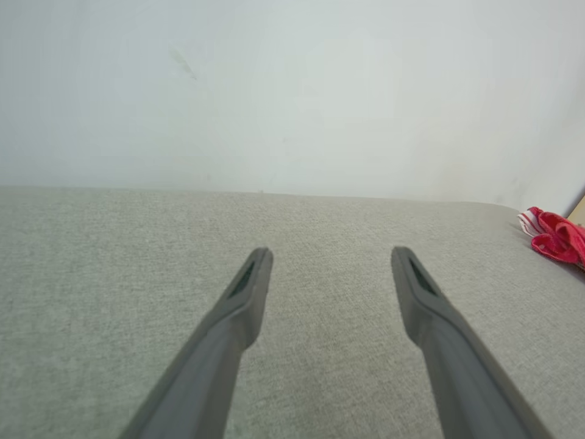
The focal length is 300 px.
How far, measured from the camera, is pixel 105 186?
43.0 centimetres

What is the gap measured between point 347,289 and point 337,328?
0.035 meters

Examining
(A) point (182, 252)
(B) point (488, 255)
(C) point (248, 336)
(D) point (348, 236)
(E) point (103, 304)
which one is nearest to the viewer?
(C) point (248, 336)

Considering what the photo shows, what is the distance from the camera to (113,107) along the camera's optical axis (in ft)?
1.254

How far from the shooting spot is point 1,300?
137mm

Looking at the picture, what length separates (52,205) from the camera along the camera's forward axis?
213mm

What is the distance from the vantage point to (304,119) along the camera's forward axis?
1.586ft

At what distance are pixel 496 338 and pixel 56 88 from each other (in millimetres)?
485

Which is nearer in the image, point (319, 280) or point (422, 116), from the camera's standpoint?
point (319, 280)

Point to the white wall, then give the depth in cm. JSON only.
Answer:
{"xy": [300, 92], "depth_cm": 45.7}

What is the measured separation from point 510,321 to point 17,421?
0.261 metres

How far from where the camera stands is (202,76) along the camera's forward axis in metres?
0.398

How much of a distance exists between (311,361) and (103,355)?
3.32 inches

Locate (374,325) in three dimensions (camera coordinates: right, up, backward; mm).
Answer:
(45, -59, -166)

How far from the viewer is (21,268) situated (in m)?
0.156

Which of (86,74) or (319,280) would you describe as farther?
(86,74)

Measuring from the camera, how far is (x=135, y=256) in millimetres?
179

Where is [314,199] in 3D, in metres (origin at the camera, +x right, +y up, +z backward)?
(0.023, 0.021, -0.320)
